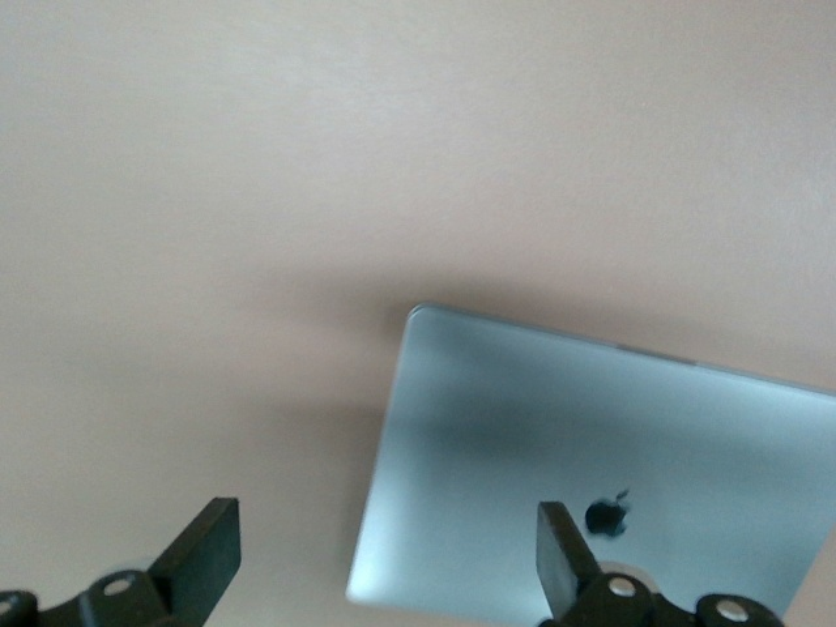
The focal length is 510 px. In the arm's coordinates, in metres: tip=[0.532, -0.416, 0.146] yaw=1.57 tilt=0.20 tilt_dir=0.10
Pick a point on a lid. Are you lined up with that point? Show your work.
Lid: pixel (588, 457)
Going straight down, the gripper lands at: (399, 356)
Gap right in the picture ≈ 0.118 m
Gap up in the picture ≈ -0.070 m
Picture right, in the arm's axes = (cos(yaw), sin(yaw)) = (cos(1.57), sin(1.57)) = (0.001, 1.000)
Picture up, in the arm's axes = (-sin(yaw), cos(yaw)) = (-1.000, 0.001)
Move = gap right × picture right + gap up × picture up = 0.118 × (0.001, 1.000) + (-0.070) × (-1.000, 0.001) = (0.070, 0.118) m
New position = tip + move = (0.532, -0.416) + (0.070, 0.118) = (0.602, -0.298) m
Distance to move = √(0.070² + 0.118²) = 0.137 m
Lined up (within 0.02 m)? 0.137 ≥ 0.02, so no
